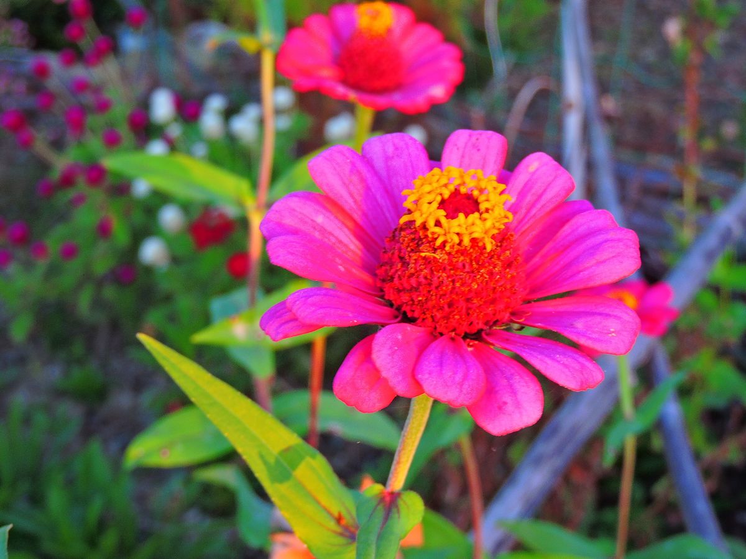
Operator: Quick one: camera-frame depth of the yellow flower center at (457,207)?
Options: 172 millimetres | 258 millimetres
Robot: 172 millimetres
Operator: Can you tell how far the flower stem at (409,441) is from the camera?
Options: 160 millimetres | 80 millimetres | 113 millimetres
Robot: 160 millimetres
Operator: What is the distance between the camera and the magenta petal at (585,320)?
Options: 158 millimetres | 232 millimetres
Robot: 158 millimetres
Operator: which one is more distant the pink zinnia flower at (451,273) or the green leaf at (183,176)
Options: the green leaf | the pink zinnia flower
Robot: the green leaf
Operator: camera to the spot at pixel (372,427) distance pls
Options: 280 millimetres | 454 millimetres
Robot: 280 millimetres
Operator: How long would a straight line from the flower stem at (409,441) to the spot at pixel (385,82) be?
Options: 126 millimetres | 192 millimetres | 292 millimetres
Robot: 126 millimetres
